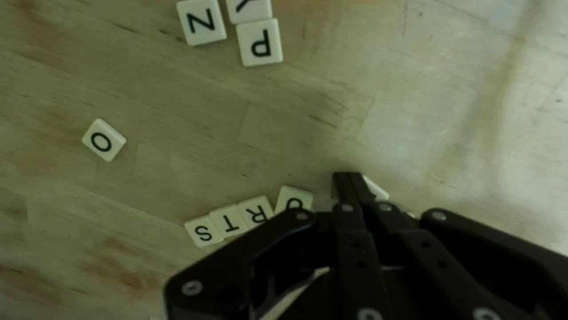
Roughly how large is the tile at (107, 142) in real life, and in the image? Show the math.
True span ~ 2.0 cm
Edges: (88, 128), (118, 151)
Span in the image = sqrt((118 - 88)**2 + (151 - 128)**2) = 38 px
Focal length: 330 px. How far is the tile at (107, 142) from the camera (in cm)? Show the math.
Depth = focal length * true span / span in the image = 330 * 2.0 / 38 = 17.4 cm
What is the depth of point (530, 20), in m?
0.133
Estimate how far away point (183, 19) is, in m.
0.145
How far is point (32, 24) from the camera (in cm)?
15.9
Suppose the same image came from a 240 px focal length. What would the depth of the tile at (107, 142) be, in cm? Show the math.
Depth = focal length * true span / span in the image = 240 * 2.0 / 38 = 12.6 cm
